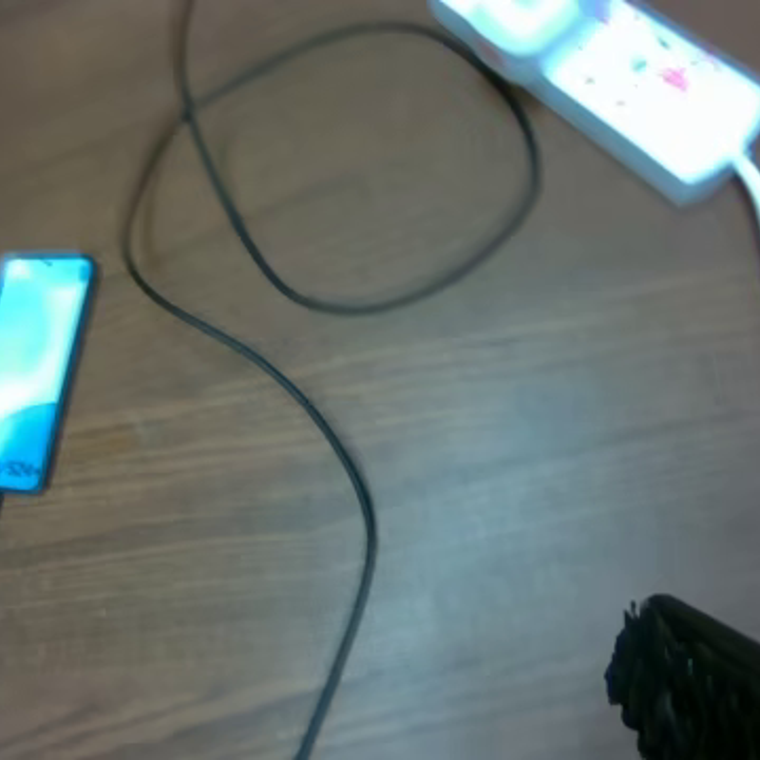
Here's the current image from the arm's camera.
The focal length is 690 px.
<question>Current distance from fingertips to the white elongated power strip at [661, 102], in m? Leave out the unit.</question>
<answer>0.358</answer>
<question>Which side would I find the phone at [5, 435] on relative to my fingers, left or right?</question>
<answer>left</answer>
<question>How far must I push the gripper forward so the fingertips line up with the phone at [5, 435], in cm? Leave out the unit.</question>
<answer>30.4</answer>
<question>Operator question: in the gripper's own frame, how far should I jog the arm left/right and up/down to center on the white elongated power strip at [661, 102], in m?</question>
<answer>0.182 right, 0.055 up</answer>
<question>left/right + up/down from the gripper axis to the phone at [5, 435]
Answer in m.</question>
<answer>0.189 left, 0.141 down</answer>
